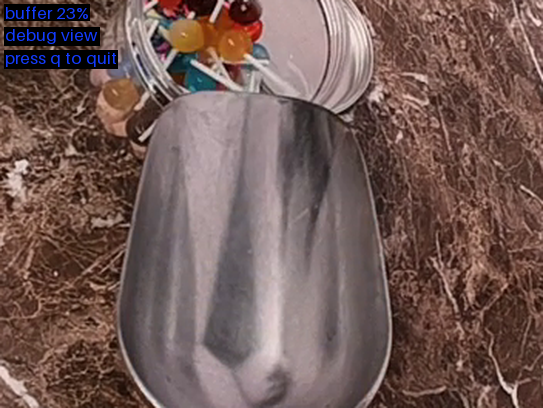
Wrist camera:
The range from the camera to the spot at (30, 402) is 22.1 cm.
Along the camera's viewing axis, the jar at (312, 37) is 29.4 cm out.
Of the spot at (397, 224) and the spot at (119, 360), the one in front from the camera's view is the spot at (119, 360).
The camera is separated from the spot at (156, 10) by 20.7 cm.
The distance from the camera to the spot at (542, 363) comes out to 40.3 cm.
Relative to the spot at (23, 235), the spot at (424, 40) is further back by 12.5 cm.
